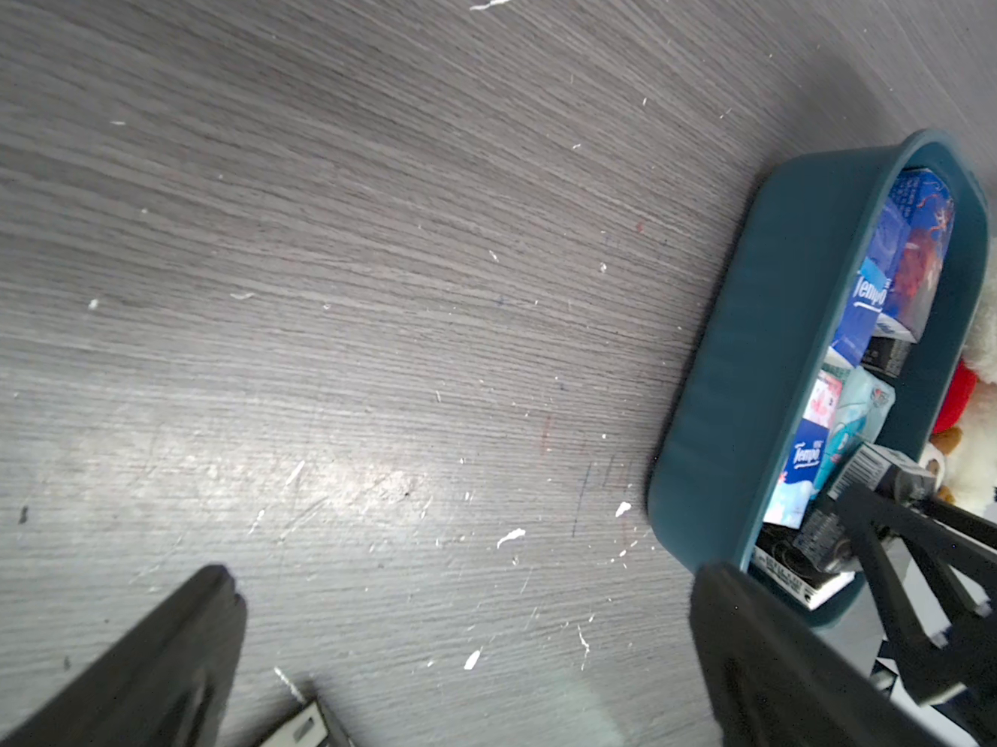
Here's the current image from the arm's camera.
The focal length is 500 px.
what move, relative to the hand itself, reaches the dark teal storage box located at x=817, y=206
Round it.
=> The three-part move needed to put the fingertips on the dark teal storage box located at x=817, y=206 is 0.17 meters to the right, 0.02 meters up and 0.17 meters forward.
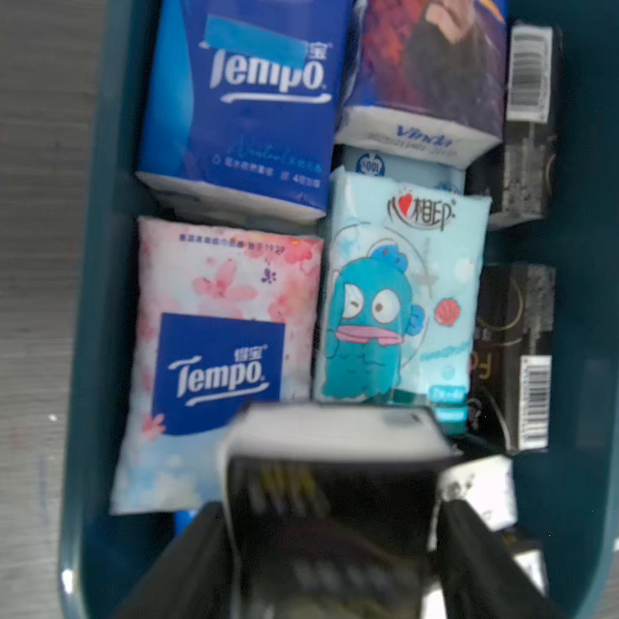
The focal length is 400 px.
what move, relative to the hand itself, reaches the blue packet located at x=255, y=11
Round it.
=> The three-part move needed to put the fingertips on the blue packet located at x=255, y=11 is 0.02 meters to the left, 0.10 meters up and 0.07 meters forward.
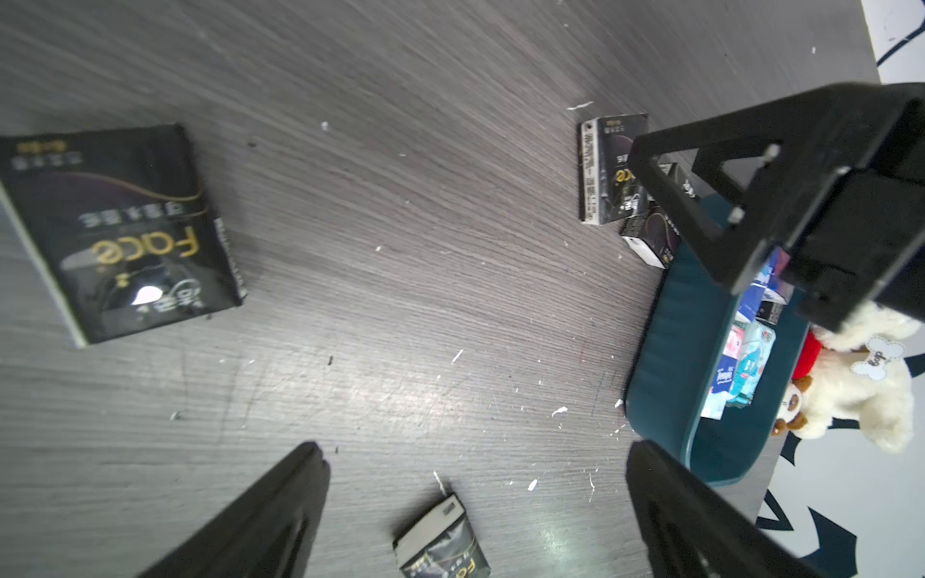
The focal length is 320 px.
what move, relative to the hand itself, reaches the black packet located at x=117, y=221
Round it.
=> The three-part move needed to put the fingertips on the black packet located at x=117, y=221 is 0.11 meters to the left, 0.06 meters up and 0.04 meters forward.
